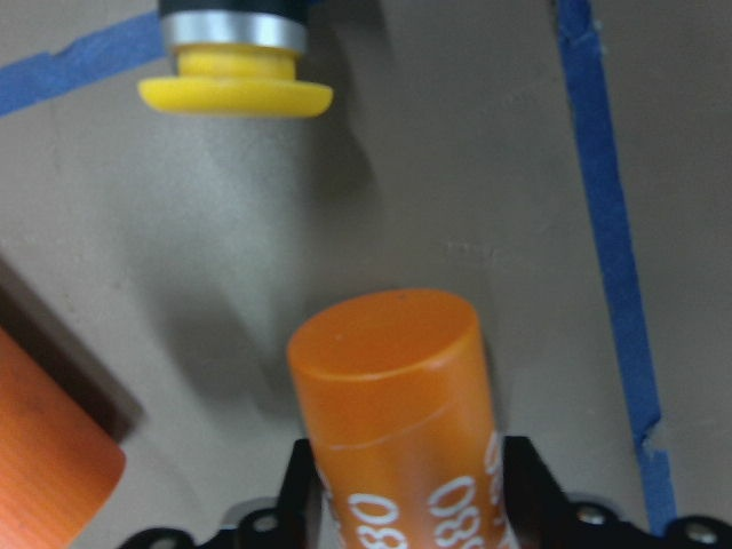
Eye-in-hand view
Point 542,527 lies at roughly 11.4 cm from the camera.
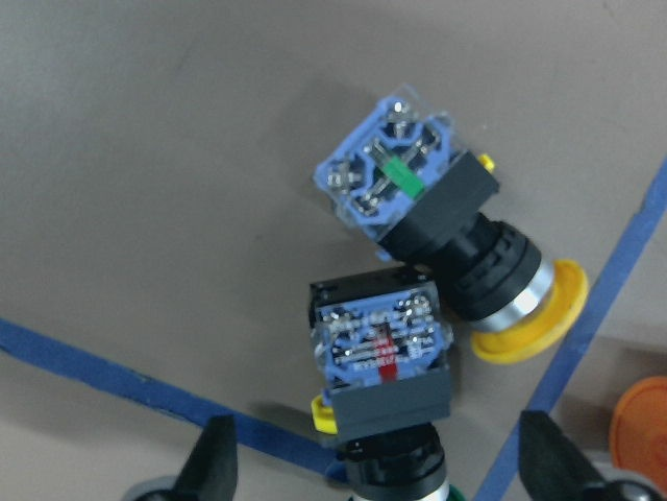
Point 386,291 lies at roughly 13.0 cm from the camera.
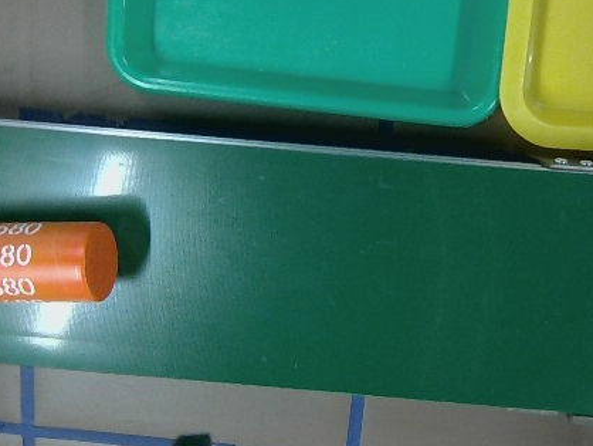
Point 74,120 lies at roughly 46.5 cm from the camera.
